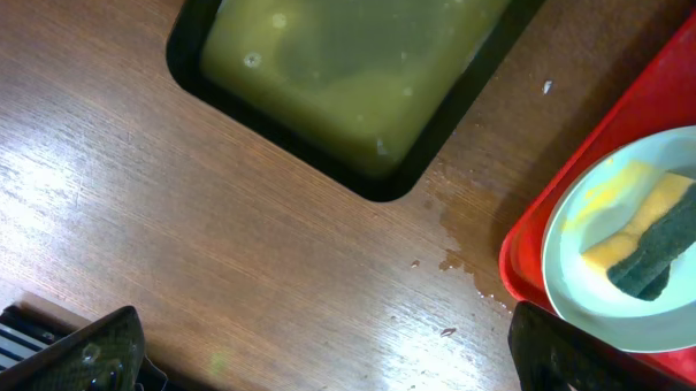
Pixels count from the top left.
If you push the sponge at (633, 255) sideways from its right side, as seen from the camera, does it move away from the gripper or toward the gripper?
Toward the gripper.
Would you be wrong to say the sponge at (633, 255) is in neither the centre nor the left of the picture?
No.
